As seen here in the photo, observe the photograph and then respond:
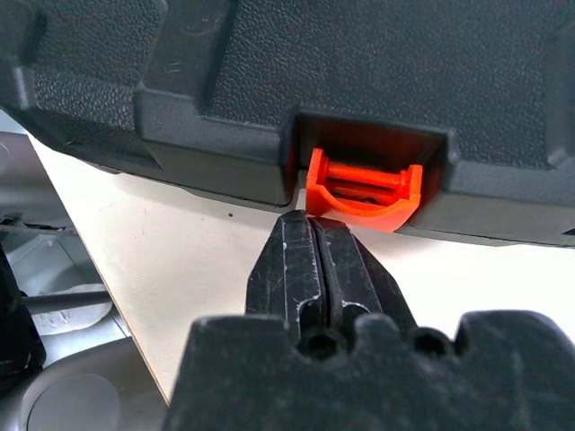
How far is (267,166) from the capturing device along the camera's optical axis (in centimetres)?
7.6

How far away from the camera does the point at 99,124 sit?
0.082m

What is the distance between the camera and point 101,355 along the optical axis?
265 millimetres

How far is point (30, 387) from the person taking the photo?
235 mm

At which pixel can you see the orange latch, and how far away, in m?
[364, 189], 0.083 m

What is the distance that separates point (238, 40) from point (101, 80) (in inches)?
1.32

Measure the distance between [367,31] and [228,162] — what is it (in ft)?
0.136

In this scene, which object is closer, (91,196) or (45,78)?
(45,78)

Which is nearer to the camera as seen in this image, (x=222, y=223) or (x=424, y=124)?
(x=424, y=124)

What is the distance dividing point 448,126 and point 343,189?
2.6 centimetres

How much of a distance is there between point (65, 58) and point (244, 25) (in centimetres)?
4.5

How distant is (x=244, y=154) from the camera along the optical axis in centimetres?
7.4

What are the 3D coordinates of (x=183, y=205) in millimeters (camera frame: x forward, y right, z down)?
(148, -42, -3)

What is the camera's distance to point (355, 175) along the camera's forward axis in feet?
0.262

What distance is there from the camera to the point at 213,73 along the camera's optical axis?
0.249 feet

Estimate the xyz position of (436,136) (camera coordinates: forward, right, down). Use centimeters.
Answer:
(7.1, 3.0, -1.5)

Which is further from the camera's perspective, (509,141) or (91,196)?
(91,196)

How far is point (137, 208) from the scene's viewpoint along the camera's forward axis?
0.149 m
